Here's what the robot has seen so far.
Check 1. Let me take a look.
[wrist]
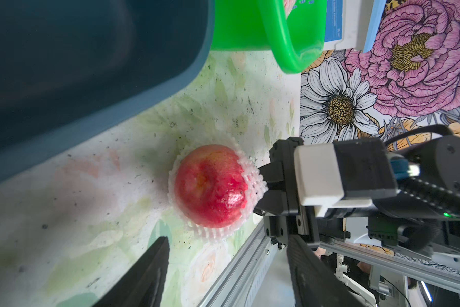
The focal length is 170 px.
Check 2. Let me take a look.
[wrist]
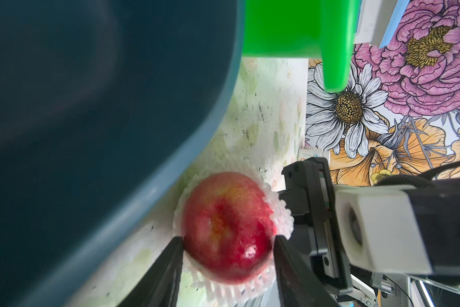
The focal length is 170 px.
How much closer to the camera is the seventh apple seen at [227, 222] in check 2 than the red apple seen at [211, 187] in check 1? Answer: 2.6 cm.
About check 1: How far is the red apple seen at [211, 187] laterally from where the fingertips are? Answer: Left by 1.4 cm.
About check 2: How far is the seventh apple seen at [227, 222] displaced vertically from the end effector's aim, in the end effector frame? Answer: Up by 1.1 cm.
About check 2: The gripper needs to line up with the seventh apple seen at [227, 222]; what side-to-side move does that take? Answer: Left by 0.2 cm.
